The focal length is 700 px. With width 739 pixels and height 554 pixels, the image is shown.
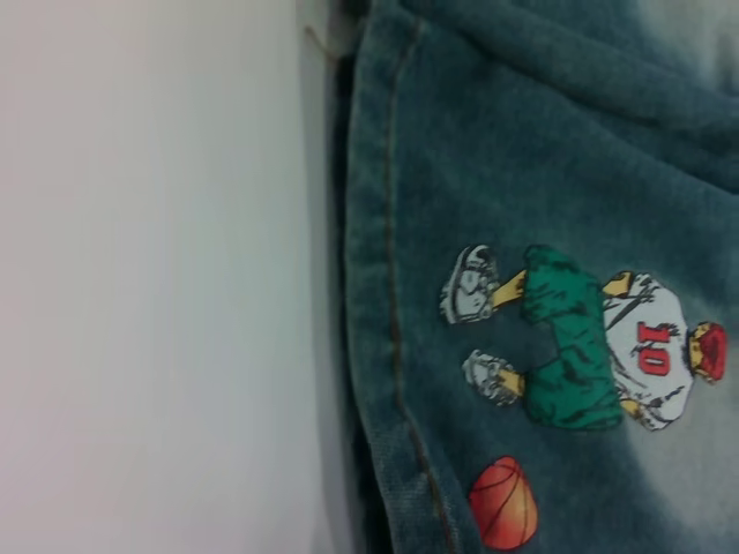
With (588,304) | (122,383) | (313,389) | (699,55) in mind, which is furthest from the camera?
(699,55)

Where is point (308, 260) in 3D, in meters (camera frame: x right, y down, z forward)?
(-0.014, -0.005, 0.182)

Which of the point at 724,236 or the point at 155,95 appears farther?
the point at 724,236

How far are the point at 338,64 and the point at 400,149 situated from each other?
0.095ft

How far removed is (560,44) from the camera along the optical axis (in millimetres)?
227

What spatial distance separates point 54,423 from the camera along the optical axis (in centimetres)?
14.0

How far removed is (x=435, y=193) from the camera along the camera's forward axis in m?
0.21

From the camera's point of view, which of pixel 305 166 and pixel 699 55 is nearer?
pixel 305 166

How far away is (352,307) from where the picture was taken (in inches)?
7.37

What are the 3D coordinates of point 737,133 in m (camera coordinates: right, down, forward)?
(0.148, -0.058, 0.280)

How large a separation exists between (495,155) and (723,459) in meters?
0.17

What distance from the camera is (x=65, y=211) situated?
0.15 m

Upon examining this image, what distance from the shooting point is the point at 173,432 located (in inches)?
6.08

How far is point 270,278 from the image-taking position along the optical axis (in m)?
0.17

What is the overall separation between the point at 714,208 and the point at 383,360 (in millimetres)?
160

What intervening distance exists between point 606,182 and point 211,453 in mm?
169

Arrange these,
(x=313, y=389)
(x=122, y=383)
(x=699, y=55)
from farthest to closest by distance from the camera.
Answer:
(x=699, y=55), (x=313, y=389), (x=122, y=383)

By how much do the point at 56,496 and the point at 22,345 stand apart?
0.03 m

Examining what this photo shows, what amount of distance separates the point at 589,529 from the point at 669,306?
0.328 feet

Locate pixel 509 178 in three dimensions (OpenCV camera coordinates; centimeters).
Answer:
(4.9, -3.4, 23.2)

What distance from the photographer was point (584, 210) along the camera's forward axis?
0.25 meters

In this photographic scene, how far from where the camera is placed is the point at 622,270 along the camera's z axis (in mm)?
267
